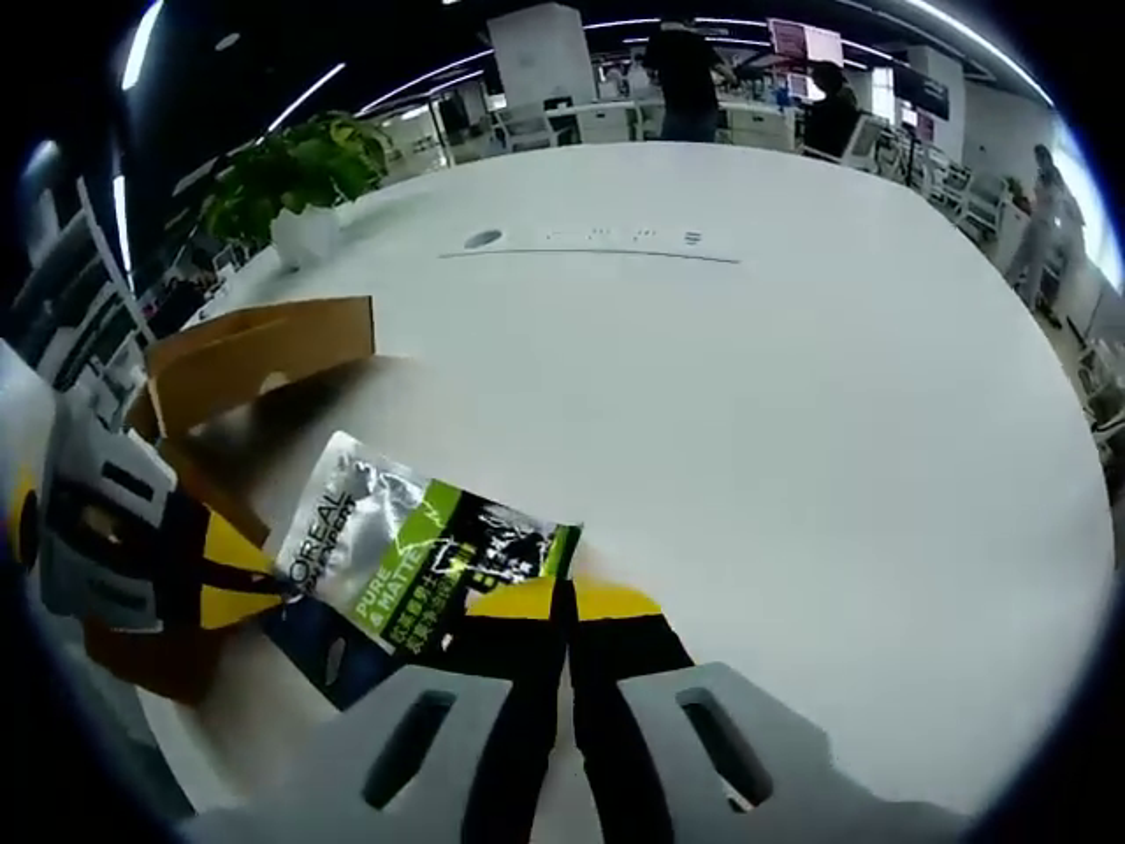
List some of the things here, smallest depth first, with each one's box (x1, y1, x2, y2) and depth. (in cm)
white office chair: [636, 100, 664, 141], 204.9 cm
white office chair: [497, 106, 561, 153], 241.4 cm

